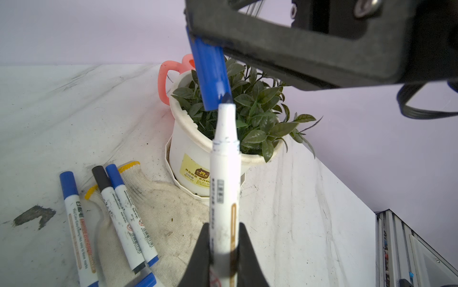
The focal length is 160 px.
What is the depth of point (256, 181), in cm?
35.4
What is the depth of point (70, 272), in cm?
17.1
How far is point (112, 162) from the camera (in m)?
0.26
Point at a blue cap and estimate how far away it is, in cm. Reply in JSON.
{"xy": [112, 169], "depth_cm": 22.9}
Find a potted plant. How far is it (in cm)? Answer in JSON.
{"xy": [258, 98], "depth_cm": 16.3}
